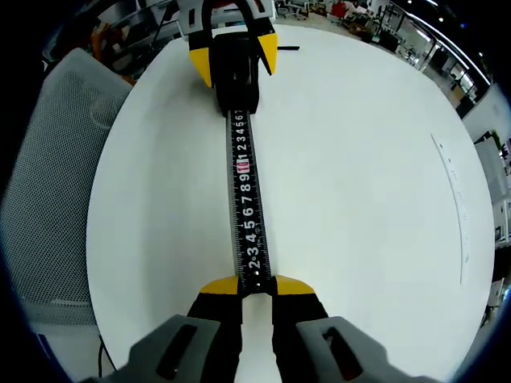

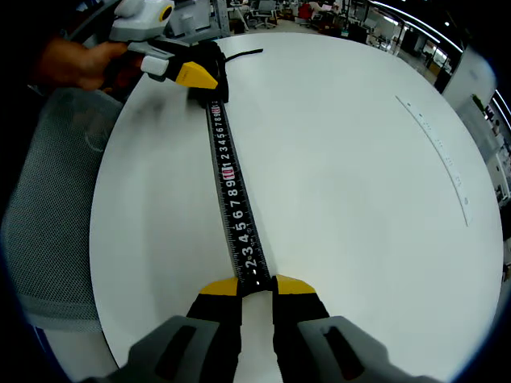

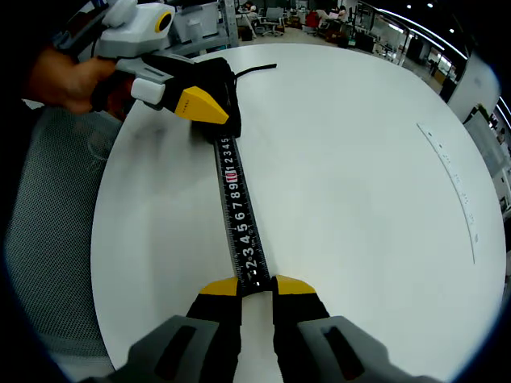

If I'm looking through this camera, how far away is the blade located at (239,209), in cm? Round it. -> Around 13 cm.
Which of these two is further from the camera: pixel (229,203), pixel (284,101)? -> Pixel (284,101).
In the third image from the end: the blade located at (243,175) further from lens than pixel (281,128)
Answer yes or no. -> No.
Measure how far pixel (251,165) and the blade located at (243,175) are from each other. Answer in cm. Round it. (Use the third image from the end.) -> Around 1 cm.
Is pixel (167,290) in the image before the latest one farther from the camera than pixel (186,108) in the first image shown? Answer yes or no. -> No.
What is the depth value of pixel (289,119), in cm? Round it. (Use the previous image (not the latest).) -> Around 19 cm.
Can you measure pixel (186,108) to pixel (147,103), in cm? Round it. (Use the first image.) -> Around 8 cm.
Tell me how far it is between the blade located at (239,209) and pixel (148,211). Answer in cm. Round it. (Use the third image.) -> Around 11 cm.
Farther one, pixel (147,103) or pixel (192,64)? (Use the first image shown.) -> Pixel (192,64).
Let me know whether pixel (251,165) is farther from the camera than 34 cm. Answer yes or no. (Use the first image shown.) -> No.
